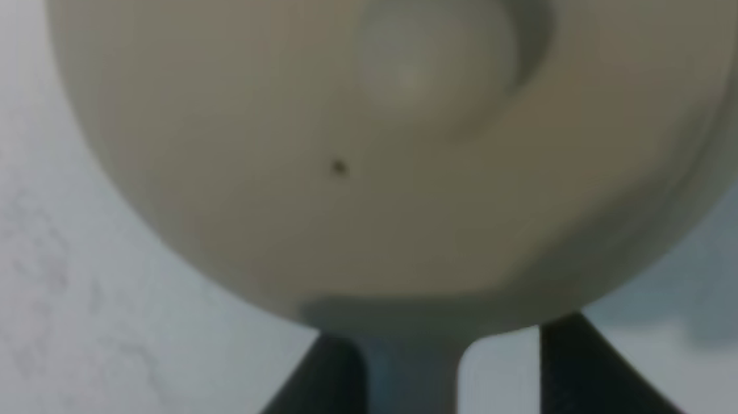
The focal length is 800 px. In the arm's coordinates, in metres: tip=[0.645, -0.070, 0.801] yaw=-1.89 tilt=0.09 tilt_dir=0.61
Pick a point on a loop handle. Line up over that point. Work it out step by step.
Loop handle: at (413, 400)
Where the gripper would land: (432, 349)
Offset right in the image ≈ -0.002 m
Offset up in the image ≈ 0.007 m (as if seen from straight overhead; perspective puts the point's pixel below the landing spot)
Image right, in the arm's axes = (cos(yaw), sin(yaw)) = (cos(-1.89), sin(-1.89)) = (-0.314, -0.949)
Image up, in the arm's axes = (-sin(yaw), cos(yaw)) = (0.949, -0.314)
Move = offset right × image right + offset up × image up = -0.002 × (-0.314, -0.949) + 0.007 × (0.949, -0.314) = (0.007, 0.000) m
Target = tip + move = (0.645, -0.070) + (0.007, 0.000) = (0.652, -0.070) m
Distance to move = √(0.007² + 0.000²) = 0.007 m
Lined up before moving (within 0.02 m)? 0.007 < 0.02, so yes
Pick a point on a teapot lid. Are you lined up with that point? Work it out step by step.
Teapot lid: at (413, 57)
Where the gripper would land: (432, 349)
Offset right in the image ≈ -0.002 m
Offset up in the image ≈ 0.051 m
Image right, in the arm's axes = (cos(yaw), sin(yaw)) = (cos(-1.89), sin(-1.89)) = (-0.314, -0.949)
Image up, in the arm's axes = (-sin(yaw), cos(yaw)) = (0.949, -0.314)
Move = offset right × image right + offset up × image up = -0.002 × (-0.314, -0.949) + 0.051 × (0.949, -0.314) = (0.049, -0.014) m
Target = tip + move = (0.645, -0.070) + (0.049, -0.014) = (0.694, -0.084) m
Distance to move = √(0.049² + (-0.014)²) = 0.051 m
Lined up (within 0.02 m)? 0.051 ≥ 0.02, so no
